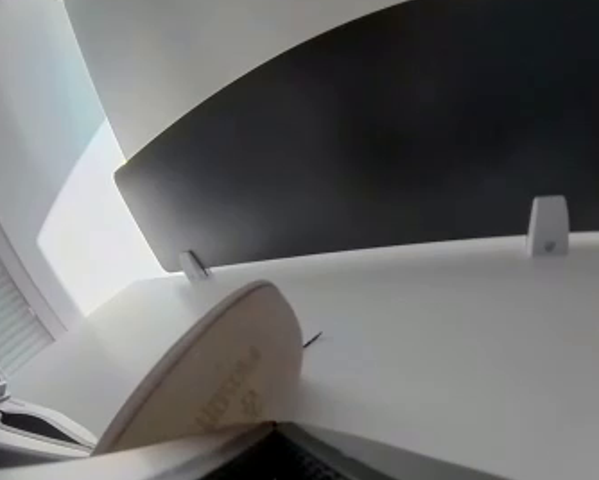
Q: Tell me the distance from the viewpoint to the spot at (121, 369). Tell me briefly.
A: Estimated at 11.3 inches.
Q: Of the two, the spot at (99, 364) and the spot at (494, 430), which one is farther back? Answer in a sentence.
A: My answer is the spot at (99, 364).
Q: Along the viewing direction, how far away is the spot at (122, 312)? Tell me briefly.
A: Depth: 19.0 inches.
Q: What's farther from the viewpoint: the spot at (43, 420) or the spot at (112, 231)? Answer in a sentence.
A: That's the spot at (112, 231).
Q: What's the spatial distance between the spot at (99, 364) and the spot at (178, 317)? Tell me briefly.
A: approx 5.8 inches
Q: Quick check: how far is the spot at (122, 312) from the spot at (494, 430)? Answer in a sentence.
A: My estimate is 24.0 inches.
